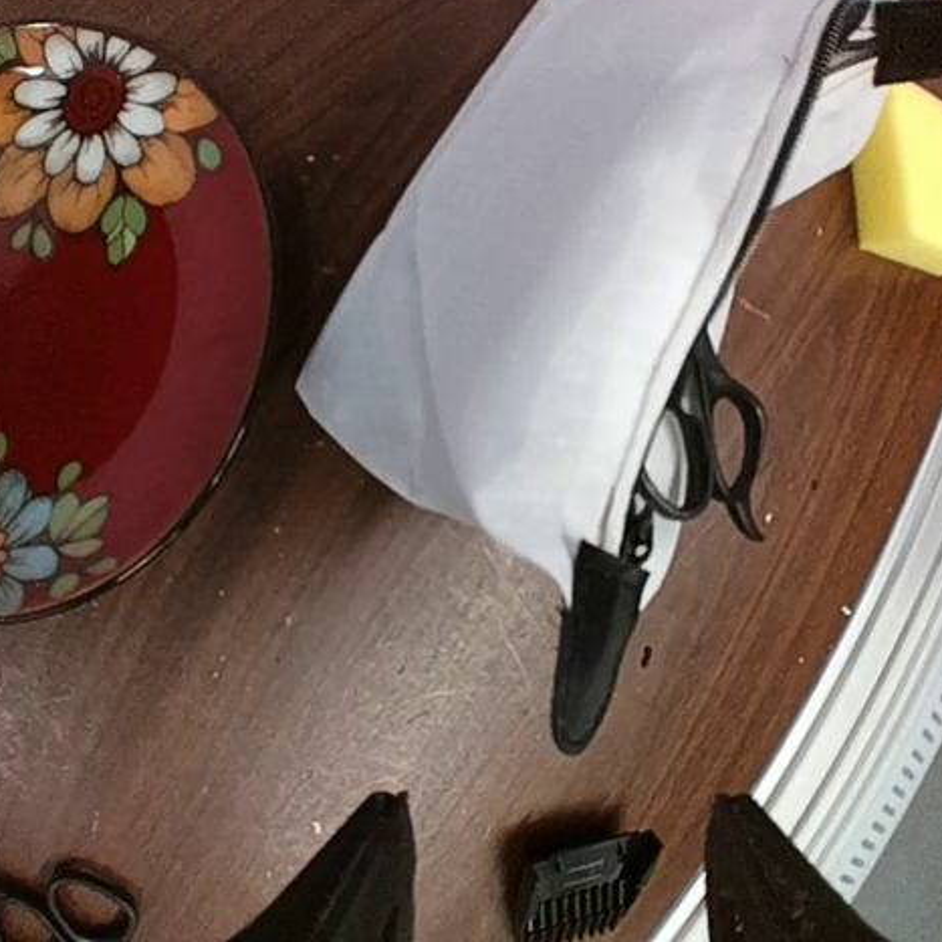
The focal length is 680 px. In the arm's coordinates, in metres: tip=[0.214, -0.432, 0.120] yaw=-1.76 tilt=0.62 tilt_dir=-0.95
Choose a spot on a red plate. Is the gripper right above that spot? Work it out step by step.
Red plate: pixel (73, 317)
Spot straight below the gripper: (397, 661)
Offset right in the image ≈ -0.093 m
Offset up in the image ≈ 0.094 m
Image right, in the arm's axes = (cos(yaw), sin(yaw)) = (cos(-1.76), sin(-1.76)) = (-0.188, -0.982)
Image up, in the arm's axes = (-sin(yaw), cos(yaw)) = (0.982, -0.188)
Move = offset right × image right + offset up × image up = -0.093 × (-0.188, -0.982) + 0.094 × (0.982, -0.188) = (0.110, 0.074) m
New position = tip + move = (0.214, -0.432) + (0.110, 0.074) = (0.324, -0.358) m
Length of the move = √(0.110² + 0.074²) = 0.133 m
Lined up (within 0.02 m)? 0.133 ≥ 0.02, so no
